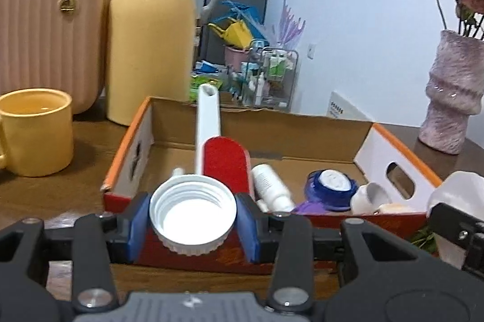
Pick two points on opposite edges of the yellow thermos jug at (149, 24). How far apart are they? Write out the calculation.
True span ≈ 14.2 cm
Endpoints: (108, 16), (197, 34)
Span in the image = √((197 - 108)² + (34 - 16)²) = 91 px
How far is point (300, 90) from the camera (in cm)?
200.4
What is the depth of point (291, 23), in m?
2.26
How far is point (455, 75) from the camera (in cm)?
49.7
